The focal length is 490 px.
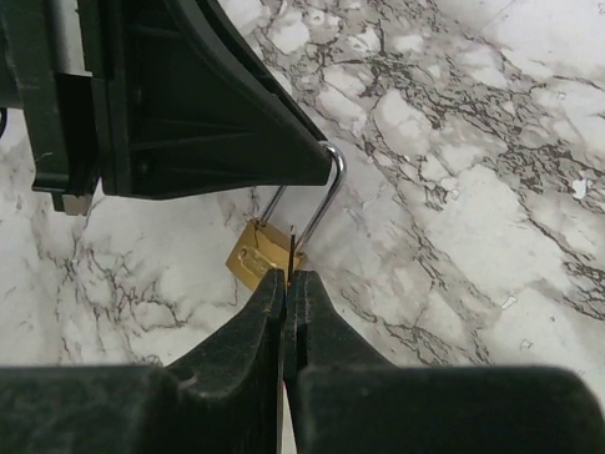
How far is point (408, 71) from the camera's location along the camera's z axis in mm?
246

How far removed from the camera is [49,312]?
10.38 inches

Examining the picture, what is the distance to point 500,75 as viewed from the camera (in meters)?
0.23

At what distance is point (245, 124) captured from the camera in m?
0.18

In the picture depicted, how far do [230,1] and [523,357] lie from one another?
25.8cm

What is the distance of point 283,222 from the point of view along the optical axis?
0.779ft

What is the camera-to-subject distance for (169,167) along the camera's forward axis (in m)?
0.19

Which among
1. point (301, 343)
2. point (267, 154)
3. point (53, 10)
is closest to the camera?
point (301, 343)

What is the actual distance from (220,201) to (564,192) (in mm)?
161

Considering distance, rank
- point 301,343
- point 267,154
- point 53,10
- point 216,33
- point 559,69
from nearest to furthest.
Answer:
point 301,343 → point 53,10 → point 216,33 → point 267,154 → point 559,69

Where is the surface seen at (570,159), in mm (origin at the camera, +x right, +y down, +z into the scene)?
(115, -29, 205)

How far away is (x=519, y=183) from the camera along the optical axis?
0.21m

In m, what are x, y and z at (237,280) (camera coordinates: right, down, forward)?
(-0.031, 0.025, 0.235)

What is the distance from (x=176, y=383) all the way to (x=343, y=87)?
0.24m

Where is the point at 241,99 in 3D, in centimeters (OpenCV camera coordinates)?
(-2.1, -4.4, 17.0)

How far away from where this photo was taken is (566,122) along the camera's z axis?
211mm

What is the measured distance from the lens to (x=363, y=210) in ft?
0.75

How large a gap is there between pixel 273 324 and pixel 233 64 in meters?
0.10

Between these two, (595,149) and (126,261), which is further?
(126,261)

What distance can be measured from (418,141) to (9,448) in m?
0.22

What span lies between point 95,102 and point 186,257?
11.3cm

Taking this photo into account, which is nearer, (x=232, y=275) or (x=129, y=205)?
(x=232, y=275)

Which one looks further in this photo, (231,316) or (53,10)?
(231,316)
